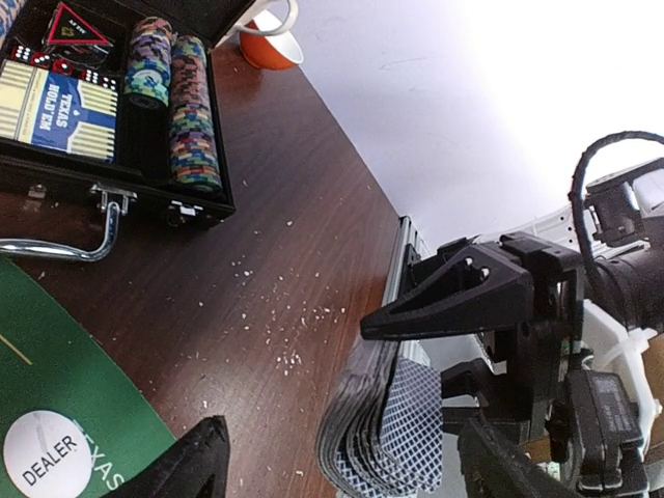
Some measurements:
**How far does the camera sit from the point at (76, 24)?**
17.6 cm

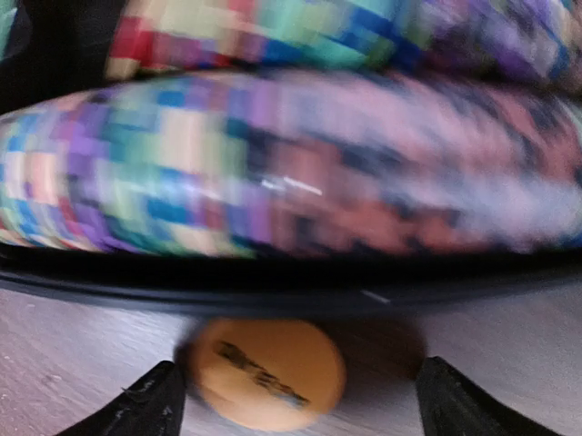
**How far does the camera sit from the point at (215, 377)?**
9.0 cm

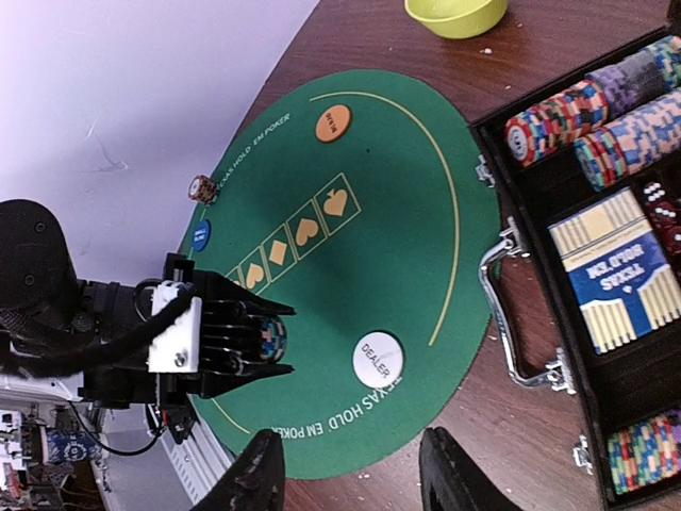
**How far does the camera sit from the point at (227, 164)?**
53.2 cm

